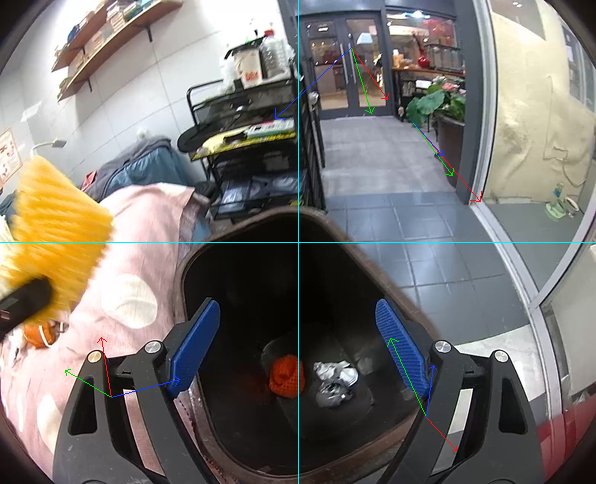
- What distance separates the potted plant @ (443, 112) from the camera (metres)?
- 1.376 metres.
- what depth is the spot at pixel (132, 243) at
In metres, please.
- 0.246 metres.
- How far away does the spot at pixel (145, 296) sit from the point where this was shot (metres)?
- 0.207 metres.
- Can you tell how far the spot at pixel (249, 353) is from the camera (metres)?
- 0.416 metres.
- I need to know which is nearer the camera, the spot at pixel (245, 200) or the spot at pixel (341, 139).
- The spot at pixel (245, 200).
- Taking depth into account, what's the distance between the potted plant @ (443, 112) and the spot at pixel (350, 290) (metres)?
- 1.917 metres.
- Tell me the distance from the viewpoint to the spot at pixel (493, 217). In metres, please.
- 0.963 metres.
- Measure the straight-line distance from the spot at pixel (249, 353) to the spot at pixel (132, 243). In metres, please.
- 0.306 metres.
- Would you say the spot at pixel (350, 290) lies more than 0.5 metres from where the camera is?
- No.
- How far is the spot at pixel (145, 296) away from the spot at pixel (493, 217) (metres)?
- 1.510 metres.
